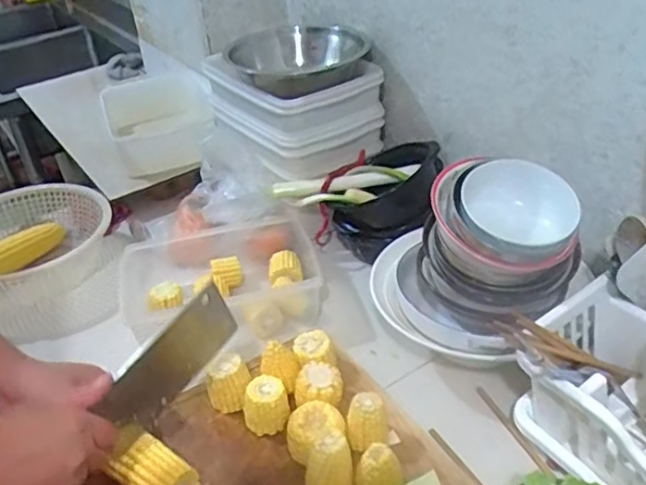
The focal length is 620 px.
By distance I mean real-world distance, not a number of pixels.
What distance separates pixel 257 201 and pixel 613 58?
56.2 centimetres

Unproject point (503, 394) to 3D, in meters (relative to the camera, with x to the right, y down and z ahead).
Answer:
(0.234, 0.198, 0.806)

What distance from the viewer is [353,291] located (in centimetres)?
99.6

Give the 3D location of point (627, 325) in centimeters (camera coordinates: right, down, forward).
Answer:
(36.3, 9.9, 74.1)

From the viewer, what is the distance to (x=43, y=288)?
107.5 centimetres

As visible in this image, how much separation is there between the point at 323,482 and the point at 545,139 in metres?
0.556

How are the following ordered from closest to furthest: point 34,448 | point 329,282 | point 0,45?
point 34,448, point 329,282, point 0,45

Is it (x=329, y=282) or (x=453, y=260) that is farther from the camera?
(x=329, y=282)

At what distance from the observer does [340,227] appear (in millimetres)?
1060

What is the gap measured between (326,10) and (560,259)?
2.271 ft

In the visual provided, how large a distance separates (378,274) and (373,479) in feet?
1.090

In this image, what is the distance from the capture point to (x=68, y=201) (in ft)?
4.048

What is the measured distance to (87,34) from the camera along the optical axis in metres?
2.450

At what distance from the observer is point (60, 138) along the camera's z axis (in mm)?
1964

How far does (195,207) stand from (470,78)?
532 mm

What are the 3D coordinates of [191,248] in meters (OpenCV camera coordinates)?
(-0.228, 0.010, 1.074)

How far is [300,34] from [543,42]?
461mm

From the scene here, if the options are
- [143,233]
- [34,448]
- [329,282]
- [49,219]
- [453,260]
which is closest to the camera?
[34,448]

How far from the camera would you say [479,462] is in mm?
772

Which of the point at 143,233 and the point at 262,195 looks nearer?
the point at 262,195

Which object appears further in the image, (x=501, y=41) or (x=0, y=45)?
(x=0, y=45)

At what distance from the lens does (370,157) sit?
1089 millimetres

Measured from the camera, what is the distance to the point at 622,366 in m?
0.748
